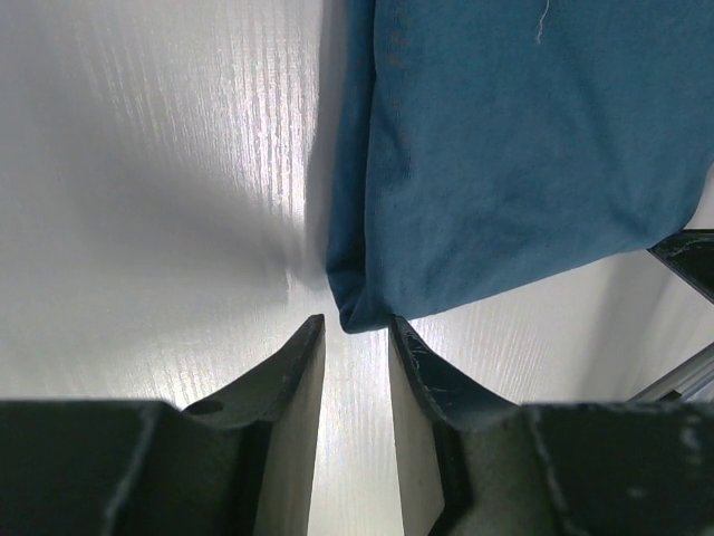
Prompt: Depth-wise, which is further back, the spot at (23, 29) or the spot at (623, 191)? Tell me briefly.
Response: The spot at (623, 191), I'd say.

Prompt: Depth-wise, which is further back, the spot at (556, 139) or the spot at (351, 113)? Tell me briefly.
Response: The spot at (556, 139), I'd say.

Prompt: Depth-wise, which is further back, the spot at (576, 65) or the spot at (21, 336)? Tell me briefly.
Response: The spot at (576, 65), I'd say.

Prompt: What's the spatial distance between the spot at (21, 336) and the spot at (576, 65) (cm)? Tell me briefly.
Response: Around 20.3cm.

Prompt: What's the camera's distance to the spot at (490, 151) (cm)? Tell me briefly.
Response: 16.4cm or so.

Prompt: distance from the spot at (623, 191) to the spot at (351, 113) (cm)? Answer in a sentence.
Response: I get 15.7cm.

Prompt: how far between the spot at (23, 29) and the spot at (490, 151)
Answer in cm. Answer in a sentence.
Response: I'd say 14.1cm.

